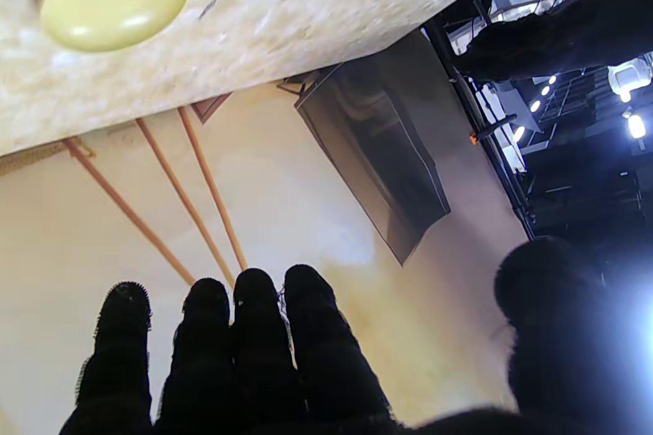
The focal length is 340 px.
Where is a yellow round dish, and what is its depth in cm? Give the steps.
Pixel: (111, 12)
Edge pixels: (40, 20), (173, 20)
Span in the image = 173 - 40 = 133 px
True span: about 9.1 cm
Depth = focal length * true span / span in the image = 340 * 9.1 / 133 = 23.3 cm
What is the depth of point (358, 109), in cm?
78.2
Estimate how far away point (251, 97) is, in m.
0.62
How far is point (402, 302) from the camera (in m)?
0.64
